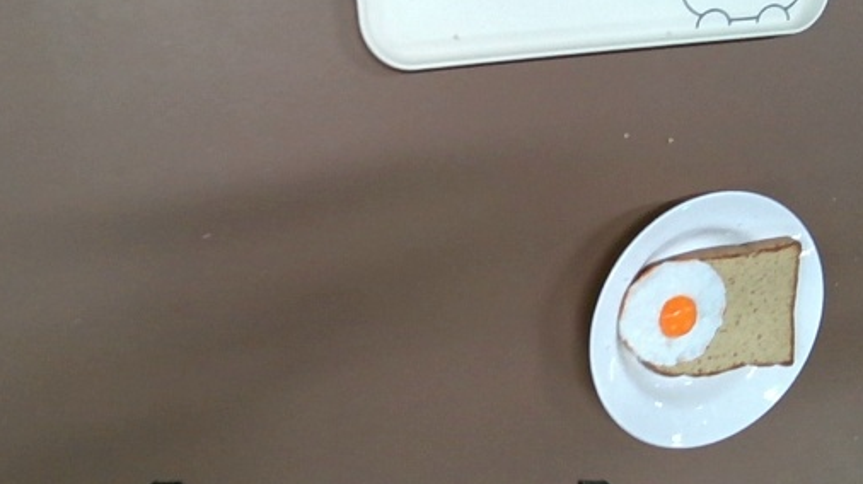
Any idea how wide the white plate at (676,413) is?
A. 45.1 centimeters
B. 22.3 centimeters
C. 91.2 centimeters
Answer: B.
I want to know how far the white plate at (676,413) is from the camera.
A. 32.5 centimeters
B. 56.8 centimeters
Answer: B.
